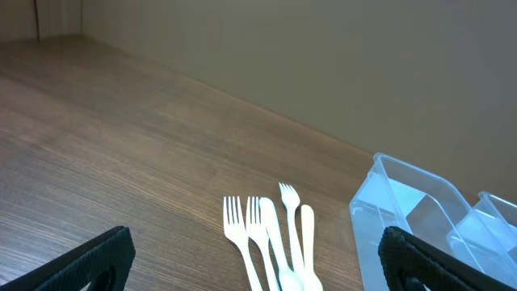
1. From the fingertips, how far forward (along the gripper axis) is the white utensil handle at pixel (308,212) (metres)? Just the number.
0.220
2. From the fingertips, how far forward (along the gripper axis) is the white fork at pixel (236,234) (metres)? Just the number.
0.157
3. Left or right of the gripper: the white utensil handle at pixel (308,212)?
right
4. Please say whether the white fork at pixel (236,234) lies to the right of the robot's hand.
No
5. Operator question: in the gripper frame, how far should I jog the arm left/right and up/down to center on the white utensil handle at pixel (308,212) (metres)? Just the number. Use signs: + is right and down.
0.069, 0.175
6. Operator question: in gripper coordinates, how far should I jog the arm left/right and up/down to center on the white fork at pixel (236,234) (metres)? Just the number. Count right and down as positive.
-0.026, 0.153
